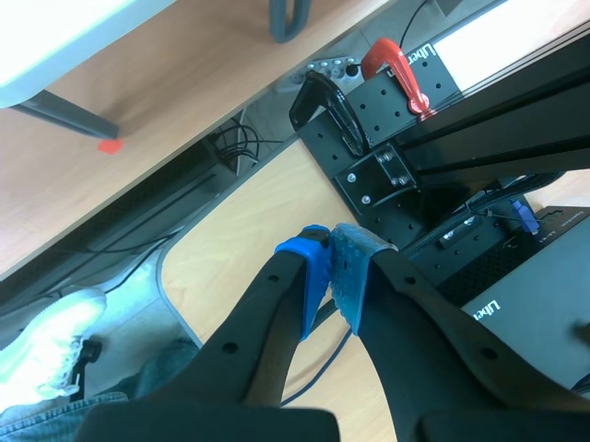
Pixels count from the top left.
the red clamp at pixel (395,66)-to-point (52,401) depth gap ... 248 mm
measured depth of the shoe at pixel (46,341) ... 659 mm
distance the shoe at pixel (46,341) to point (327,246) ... 742 mm
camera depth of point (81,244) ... 570 mm
